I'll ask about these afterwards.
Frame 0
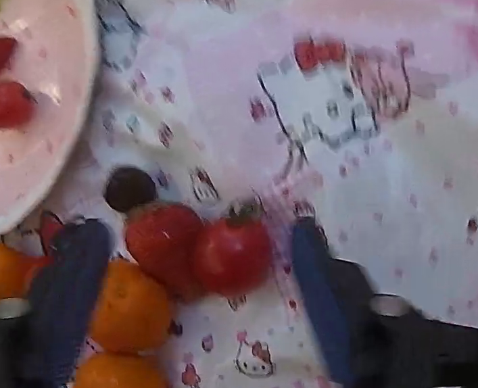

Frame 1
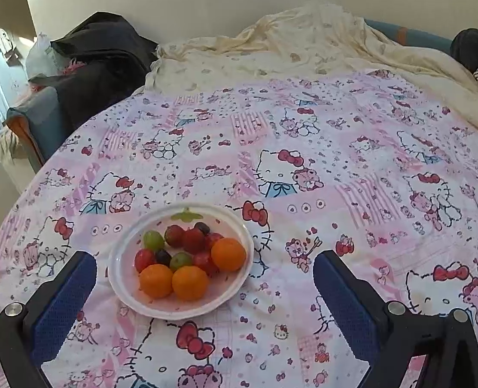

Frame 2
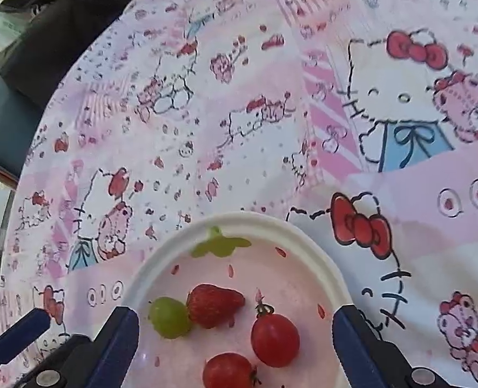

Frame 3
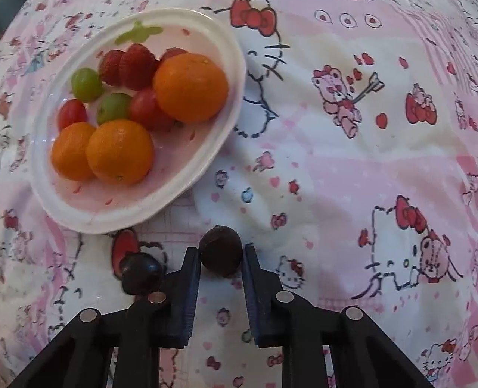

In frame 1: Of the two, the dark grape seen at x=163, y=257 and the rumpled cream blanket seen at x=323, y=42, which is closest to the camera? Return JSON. {"answer": "dark grape"}
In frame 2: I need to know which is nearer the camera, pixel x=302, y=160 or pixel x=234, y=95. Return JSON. {"answer": "pixel x=302, y=160"}
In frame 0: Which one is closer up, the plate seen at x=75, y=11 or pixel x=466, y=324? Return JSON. {"answer": "pixel x=466, y=324"}
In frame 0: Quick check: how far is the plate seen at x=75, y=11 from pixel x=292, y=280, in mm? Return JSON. {"answer_mm": 198}
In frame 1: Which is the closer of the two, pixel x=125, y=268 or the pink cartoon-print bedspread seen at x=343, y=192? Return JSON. {"answer": "pixel x=125, y=268"}
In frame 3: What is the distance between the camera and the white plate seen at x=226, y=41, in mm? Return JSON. {"answer_mm": 133}
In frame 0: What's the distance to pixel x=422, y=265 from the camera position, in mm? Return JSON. {"answer_mm": 145}
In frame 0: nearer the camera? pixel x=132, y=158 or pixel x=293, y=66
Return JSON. {"answer": "pixel x=293, y=66"}
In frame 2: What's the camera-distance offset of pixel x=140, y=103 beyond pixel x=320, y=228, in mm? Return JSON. {"answer_mm": 202}
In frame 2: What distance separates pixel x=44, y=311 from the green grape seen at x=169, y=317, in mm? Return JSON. {"answer_mm": 95}
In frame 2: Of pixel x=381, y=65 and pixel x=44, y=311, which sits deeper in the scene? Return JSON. {"answer": "pixel x=381, y=65"}
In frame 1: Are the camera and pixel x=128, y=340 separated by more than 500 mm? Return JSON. {"answer": false}
